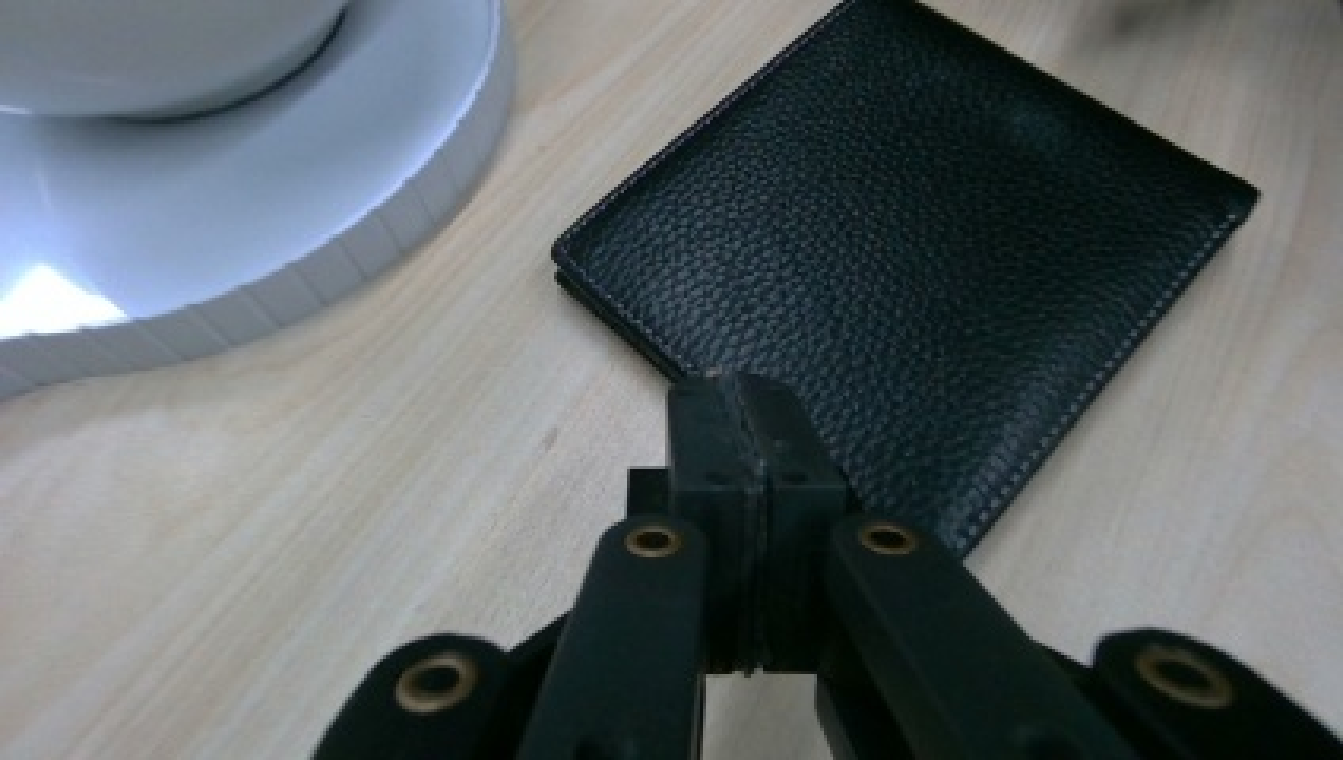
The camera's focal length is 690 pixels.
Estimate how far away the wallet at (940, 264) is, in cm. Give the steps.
True size: about 10.3 cm
Opposite edges: (733, 93), (1094, 392)
Size in pixels = sqrt((1094 - 733)^2 + (392 - 93)^2) = 469 px
Distance from the camera = focal length * true size / size in pixels = 690 * 10.3 / 469 = 15.2 cm
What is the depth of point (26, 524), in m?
0.131
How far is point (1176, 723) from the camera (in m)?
0.052
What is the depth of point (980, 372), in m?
0.129
